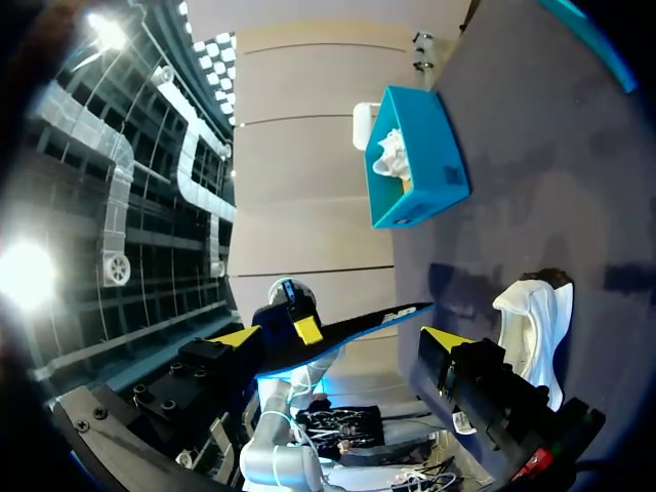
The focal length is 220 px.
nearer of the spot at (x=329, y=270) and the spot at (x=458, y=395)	The spot at (x=458, y=395).
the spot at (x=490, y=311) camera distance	0.34 metres.
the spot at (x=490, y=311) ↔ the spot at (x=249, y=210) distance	1.91 metres.
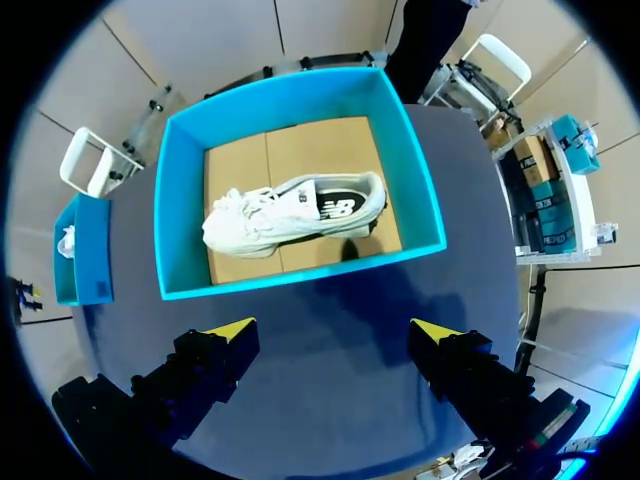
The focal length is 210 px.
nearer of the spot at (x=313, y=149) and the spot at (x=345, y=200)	The spot at (x=345, y=200).
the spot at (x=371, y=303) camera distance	0.35 metres.
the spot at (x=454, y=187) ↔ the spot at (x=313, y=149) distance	0.30 metres.
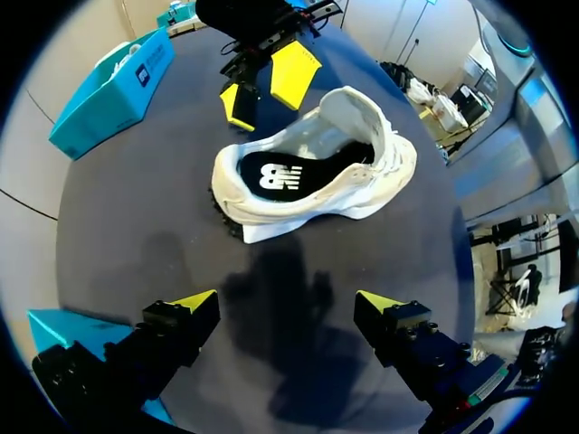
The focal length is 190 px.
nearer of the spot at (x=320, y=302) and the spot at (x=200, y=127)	The spot at (x=320, y=302).
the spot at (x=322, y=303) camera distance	0.22 metres.
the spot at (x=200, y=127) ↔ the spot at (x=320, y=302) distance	0.34 metres.
